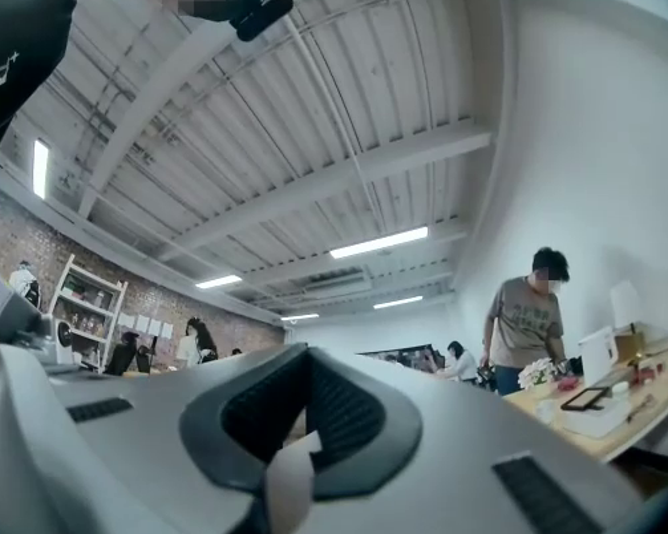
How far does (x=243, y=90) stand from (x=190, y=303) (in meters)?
4.54

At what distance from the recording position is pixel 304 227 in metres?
3.04

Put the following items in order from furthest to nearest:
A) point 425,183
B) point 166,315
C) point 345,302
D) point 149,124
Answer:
point 345,302 > point 166,315 > point 425,183 > point 149,124

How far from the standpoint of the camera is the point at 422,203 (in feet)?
9.05

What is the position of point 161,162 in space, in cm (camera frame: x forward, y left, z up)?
(164.0, 201.6, 118.6)

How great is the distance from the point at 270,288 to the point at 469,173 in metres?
4.75

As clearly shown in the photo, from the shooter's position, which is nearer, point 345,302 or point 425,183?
point 425,183

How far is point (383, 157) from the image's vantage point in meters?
1.78

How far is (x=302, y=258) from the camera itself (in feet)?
12.93

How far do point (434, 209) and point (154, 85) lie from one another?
3605 mm

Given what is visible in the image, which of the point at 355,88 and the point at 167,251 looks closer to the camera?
the point at 355,88

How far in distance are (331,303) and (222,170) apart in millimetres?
4515

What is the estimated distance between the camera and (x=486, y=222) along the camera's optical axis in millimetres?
2437

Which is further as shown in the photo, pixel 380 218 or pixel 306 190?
pixel 380 218

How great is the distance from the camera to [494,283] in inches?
105.54

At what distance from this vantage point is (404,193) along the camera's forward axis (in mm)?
2545

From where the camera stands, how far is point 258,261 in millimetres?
3928

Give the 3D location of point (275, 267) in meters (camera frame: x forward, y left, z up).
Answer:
(4.123, 1.231, -0.028)

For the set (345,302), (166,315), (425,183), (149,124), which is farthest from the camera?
(345,302)

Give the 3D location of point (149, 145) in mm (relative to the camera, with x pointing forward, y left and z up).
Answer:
(1409, 2025, 1302)

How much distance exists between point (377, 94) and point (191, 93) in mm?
1691

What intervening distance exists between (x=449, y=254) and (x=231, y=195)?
4522 mm

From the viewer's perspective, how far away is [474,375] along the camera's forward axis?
9.121ft
